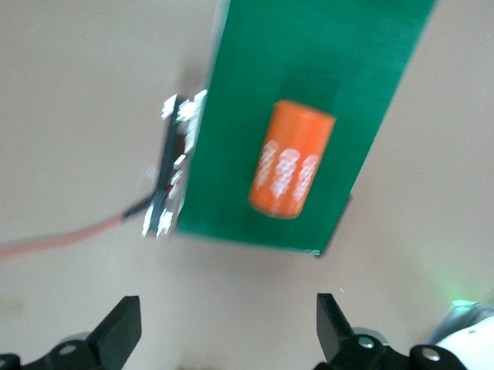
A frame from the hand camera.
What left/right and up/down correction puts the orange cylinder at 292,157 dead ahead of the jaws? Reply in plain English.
The move is 4.2 centimeters to the right and 8.0 centimeters up.
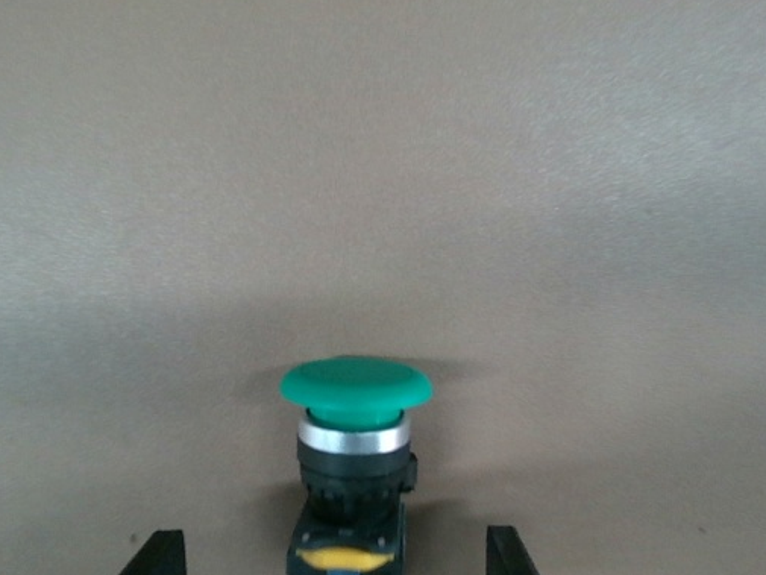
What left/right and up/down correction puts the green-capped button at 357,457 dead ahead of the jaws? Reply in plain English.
The move is 0.6 centimeters to the right and 3.1 centimeters up.
